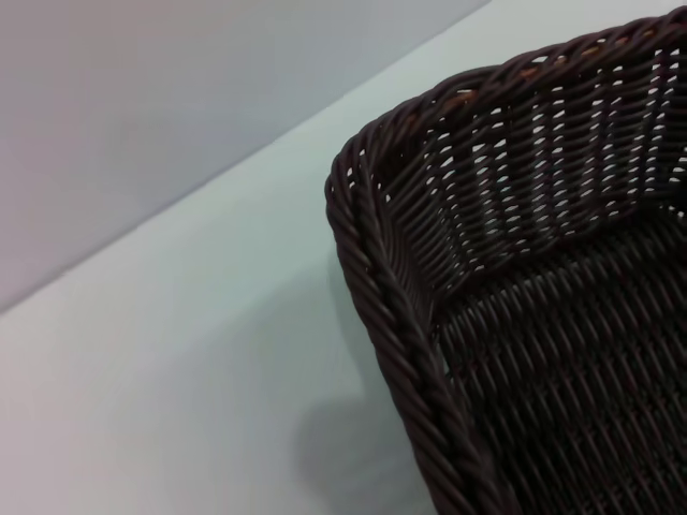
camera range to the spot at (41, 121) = 44.2cm
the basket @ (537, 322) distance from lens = 43.8cm
